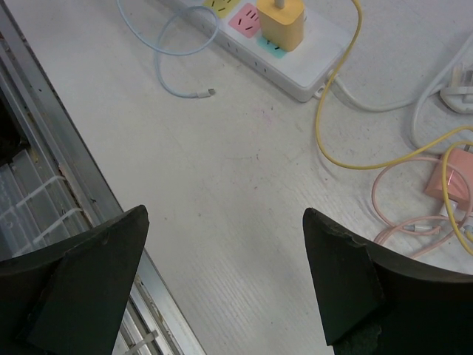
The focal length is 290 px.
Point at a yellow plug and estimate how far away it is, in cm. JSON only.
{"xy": [281, 16], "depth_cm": 25.7}
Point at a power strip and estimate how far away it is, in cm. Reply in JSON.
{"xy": [299, 70], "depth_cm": 28.9}
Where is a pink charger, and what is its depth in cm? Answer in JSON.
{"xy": [460, 158], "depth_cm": 25.1}
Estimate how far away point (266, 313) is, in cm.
27.7
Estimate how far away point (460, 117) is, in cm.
28.3
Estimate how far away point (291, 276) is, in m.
0.280
